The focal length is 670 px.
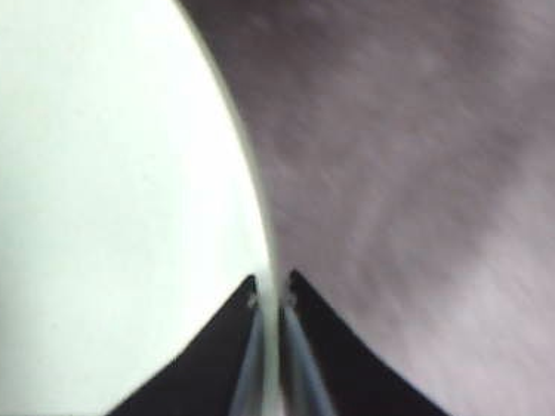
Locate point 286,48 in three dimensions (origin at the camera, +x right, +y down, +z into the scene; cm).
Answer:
(0.3, -5.2, 21.5)

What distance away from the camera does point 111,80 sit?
0.494 ft

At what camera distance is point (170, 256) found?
0.156 m

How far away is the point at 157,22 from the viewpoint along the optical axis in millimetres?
136

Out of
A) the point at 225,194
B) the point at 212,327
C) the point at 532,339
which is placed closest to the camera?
the point at 212,327

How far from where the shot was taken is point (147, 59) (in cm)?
14.2

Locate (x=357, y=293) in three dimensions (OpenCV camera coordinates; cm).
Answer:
(2.6, 2.8, 21.7)

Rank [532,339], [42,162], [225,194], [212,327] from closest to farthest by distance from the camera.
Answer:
1. [212,327]
2. [225,194]
3. [42,162]
4. [532,339]

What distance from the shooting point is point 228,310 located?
0.374ft

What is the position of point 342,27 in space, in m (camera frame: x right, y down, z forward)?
(0.021, -0.057, 0.208)

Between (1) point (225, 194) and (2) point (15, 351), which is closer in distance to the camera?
(1) point (225, 194)

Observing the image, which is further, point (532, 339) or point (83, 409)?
point (532, 339)

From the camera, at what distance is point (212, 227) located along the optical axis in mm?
145

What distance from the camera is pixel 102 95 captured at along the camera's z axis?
6.06 inches

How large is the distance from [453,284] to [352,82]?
0.229 feet

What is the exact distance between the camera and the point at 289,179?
220mm

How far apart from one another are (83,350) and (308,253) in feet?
0.258

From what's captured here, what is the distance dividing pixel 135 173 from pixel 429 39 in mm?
100

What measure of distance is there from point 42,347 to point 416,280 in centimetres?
11.1

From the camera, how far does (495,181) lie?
0.649ft

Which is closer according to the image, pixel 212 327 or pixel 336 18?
pixel 212 327

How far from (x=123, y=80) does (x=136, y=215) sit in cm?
3.2

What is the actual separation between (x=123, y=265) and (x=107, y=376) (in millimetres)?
29
